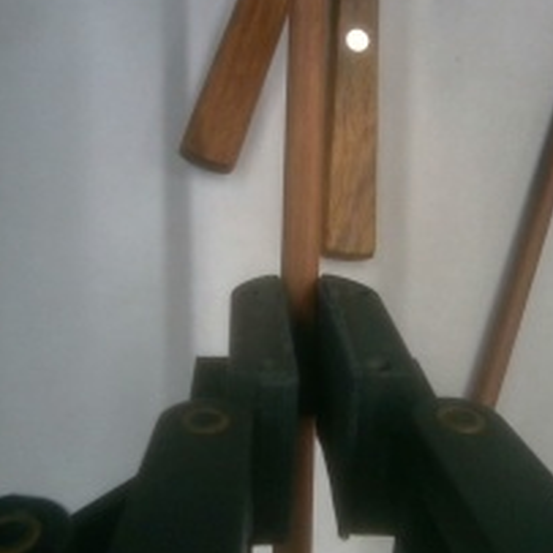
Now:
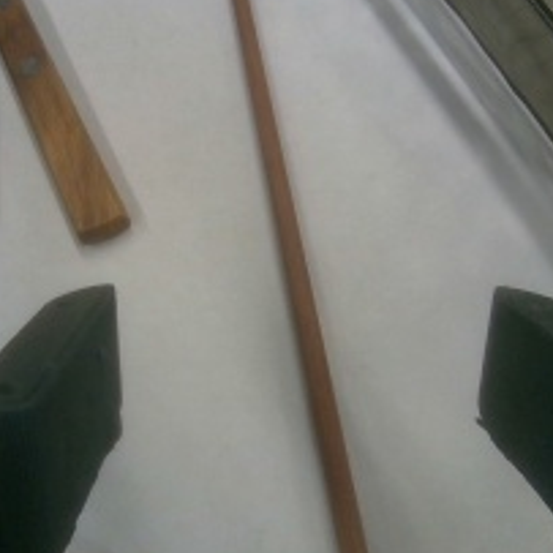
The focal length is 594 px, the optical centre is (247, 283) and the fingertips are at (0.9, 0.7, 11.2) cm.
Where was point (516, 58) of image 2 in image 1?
out of view
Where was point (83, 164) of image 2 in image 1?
[361, 182]
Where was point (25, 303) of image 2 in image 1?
[239, 277]
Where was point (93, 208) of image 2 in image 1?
[351, 233]
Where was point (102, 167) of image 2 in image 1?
[375, 191]
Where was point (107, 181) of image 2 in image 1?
[375, 210]
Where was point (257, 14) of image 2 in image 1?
out of view
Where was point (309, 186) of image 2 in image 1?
[539, 303]
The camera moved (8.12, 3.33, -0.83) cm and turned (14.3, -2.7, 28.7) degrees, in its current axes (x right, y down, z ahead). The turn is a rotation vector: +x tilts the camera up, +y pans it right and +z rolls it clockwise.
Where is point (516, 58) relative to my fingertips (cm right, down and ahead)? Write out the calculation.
Match in image 1: out of view, so can't triangulate
Depth by eye ≈ 18.0 cm
Right of the camera = (x - centre x) · depth / focal length = (516 - 247) · 18.0 / 594 = 8.2 cm
Down from the camera = (y - centre y) · depth / focal length = (58 - 283) · 18.0 / 594 = -6.8 cm
From the fingertips = (right, down, depth) - fingertips = (8.2, -6.8, 18.0) - (0.9, 0.7, 11.2) = (7.3, -7.5, 6.8) cm
Would the fingertips close on that exact spot? no
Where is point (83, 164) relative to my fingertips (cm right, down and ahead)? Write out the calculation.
Match in image 1: (361, 182)
Lens distortion: small
Without the rotation = (361, 182) rotated by (-14.3, 2.7, -28.7) degrees = (361, 276)
Shift in x = 361 - 83 = 278 px
Pixels from centre = 361 - 247 = 114 px
Depth = (focal length · move right - pixels from centre · move ahead) / shift = (594 · 8.12 - 114 · (-0.83)) / 278 = (4823.28 - (-94.62)) / 278 = 4917.9 / 278 = 17.7 cm
Right of the camera = (x - centre x) · depth / focal length = (83 - 247) · 17.7 / 594 = -4.9 cm
Down from the camera = (y - centre y) · depth / focal length = (164 - 283) · 17.7 / 594 = -3.5 cm
From the fingertips = (right, down, depth) - fingertips = (-4.9, -3.5, 17.7) - (0.9, 0.7, 11.2) = (-5.8, -4.2, 6.5) cm
Would the fingertips close on that exact spot? no
